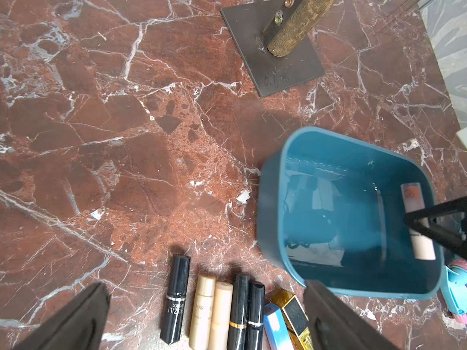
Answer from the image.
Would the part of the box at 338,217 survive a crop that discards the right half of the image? no
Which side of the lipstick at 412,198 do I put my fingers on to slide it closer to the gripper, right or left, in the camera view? right
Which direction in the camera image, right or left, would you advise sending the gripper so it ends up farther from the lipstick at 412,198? left
